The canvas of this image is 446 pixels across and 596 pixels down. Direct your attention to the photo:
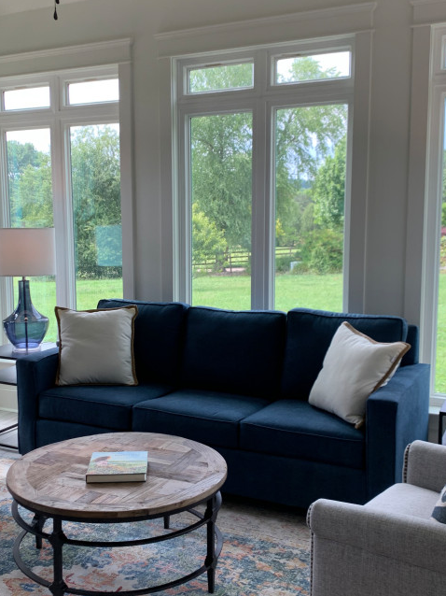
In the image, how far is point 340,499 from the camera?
10.5 feet

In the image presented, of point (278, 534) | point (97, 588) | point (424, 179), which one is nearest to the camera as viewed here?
point (97, 588)

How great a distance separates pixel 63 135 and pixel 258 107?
1.54 meters

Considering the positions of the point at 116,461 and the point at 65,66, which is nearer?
the point at 116,461

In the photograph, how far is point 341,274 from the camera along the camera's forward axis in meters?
4.22

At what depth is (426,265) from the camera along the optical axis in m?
3.99

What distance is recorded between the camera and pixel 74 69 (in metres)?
4.77

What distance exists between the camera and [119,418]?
146 inches

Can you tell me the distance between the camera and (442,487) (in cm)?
246

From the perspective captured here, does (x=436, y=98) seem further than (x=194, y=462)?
Yes

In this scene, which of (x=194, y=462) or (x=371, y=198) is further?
(x=371, y=198)

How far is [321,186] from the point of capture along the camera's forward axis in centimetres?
423

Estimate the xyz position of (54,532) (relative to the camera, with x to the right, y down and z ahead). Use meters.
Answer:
(-0.61, 0.85, 2.40)

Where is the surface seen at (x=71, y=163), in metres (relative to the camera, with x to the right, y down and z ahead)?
(-1.12, -0.99, 4.98)

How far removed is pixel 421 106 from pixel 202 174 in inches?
56.9

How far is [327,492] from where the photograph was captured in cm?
323

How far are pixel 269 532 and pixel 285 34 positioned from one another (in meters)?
2.85

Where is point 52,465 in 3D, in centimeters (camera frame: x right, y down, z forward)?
(-70, 68, 272)

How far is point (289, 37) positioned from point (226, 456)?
2.49 metres

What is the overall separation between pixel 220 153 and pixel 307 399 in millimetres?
1739

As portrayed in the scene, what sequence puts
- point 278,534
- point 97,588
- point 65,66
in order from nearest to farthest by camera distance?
point 97,588 → point 278,534 → point 65,66

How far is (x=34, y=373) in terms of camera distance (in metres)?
3.92

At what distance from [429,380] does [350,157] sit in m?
1.38
